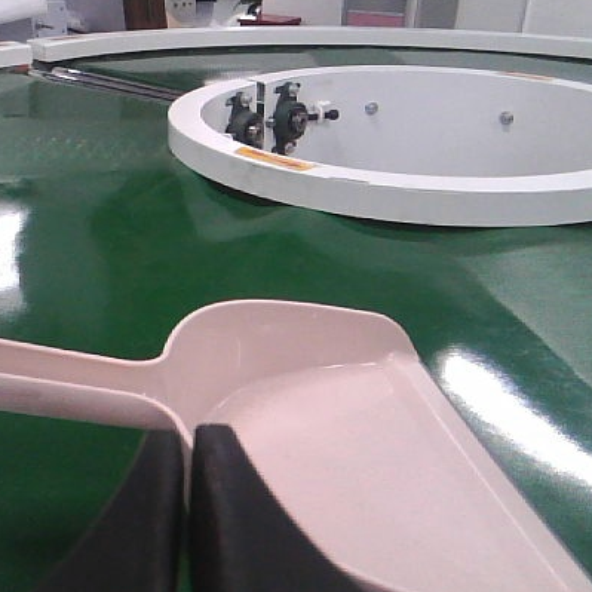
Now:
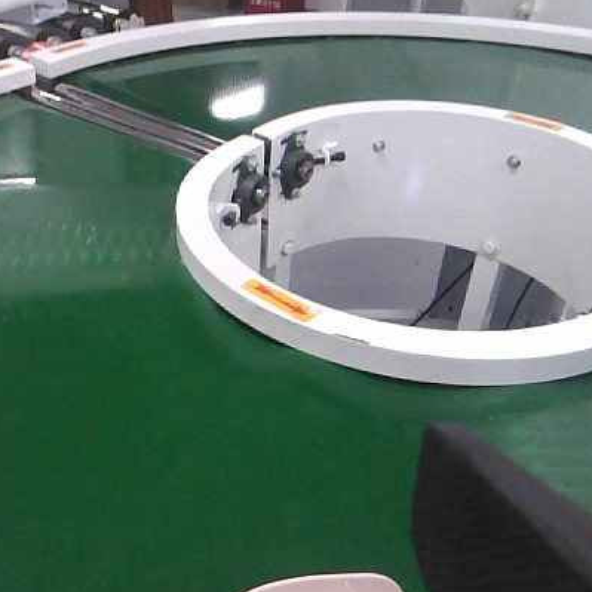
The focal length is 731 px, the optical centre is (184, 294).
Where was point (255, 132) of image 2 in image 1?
[249, 79]
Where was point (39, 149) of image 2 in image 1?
[33, 102]
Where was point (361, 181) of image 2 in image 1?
[354, 143]
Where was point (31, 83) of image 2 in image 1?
[28, 63]
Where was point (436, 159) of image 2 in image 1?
[429, 120]
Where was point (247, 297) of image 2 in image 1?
[239, 158]
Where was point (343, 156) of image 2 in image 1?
[336, 114]
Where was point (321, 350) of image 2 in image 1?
[319, 201]
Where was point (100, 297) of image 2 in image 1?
[88, 178]
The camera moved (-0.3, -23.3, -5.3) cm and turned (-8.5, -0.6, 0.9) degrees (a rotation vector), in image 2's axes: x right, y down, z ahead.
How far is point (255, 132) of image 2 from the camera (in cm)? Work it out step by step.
Match in image 1: (249, 79)
Lens distortion: small
Without the rotation = (249, 79) rotated by (8.5, 0.6, -0.9) degrees = (256, -47)
Disparity in y = -47 - 132 = -179 px
Pixels from centre = -47 - 294 = -341 px
Depth = (focal length · move down - pixels from centre · move ahead) / disparity = (731 · (-23.3) - (-341) · (-5.3)) / (-179) = (-17032.3 - 1807.3) / (-179) = -18839.6 / (-179) = 105.2 cm
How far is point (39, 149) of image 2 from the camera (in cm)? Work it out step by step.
Match in image 1: (33, 102)
Lens distortion: small
Without the rotation = (33, 102) rotated by (8.5, 0.6, -0.9) degrees = (29, -16)
Disparity in y = -16 - 149 = -165 px
Pixels from centre = -16 - 294 = -310 px
Depth = (focal length · move down - pixels from centre · move ahead) / disparity = (731 · (-23.3) - (-310) · (-5.3)) / (-165) = (-17032.3 - 1643) / (-165) = -18675.3 / (-165) = 113.2 cm
